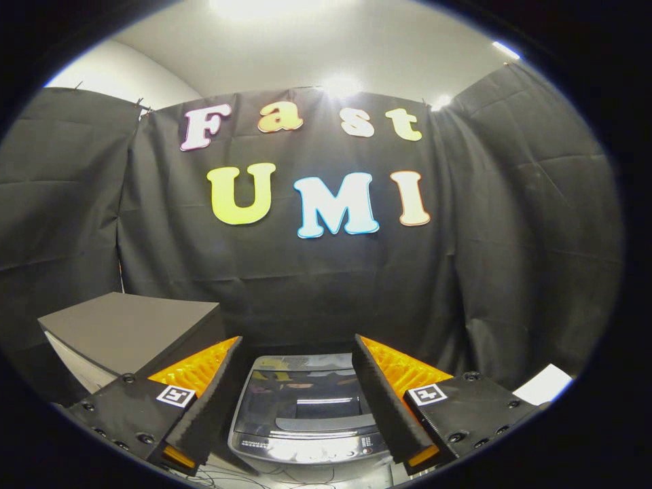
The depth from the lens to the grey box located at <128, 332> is 212mm.
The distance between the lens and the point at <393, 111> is 1001mm.
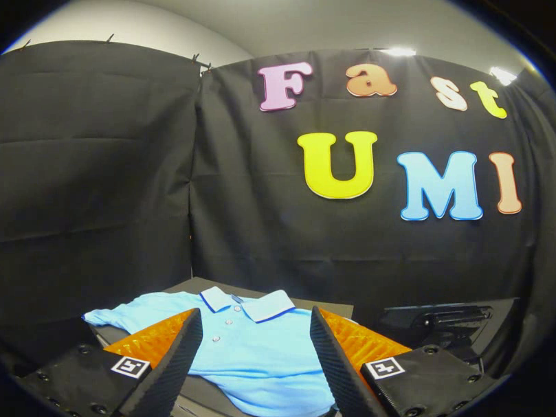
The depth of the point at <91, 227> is 552mm.
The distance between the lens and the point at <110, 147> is 607mm.
